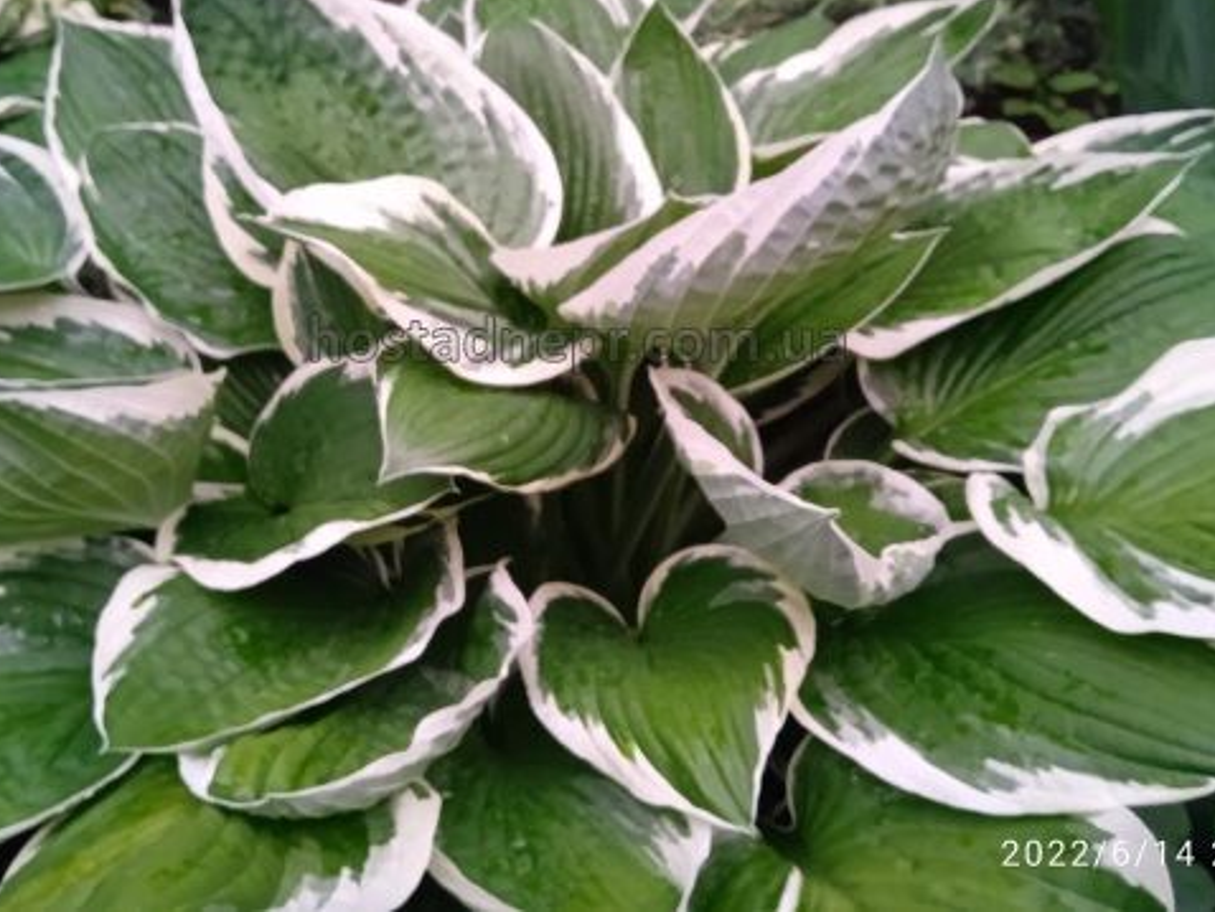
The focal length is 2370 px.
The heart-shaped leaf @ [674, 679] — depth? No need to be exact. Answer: 1050 mm
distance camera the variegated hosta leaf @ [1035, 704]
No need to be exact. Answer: 1035 mm
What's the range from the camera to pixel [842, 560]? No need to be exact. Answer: 1019 mm
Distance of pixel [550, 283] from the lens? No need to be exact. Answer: 1068 mm
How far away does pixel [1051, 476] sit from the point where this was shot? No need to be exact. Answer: 1086 mm
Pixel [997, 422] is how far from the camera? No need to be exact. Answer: 1149 mm
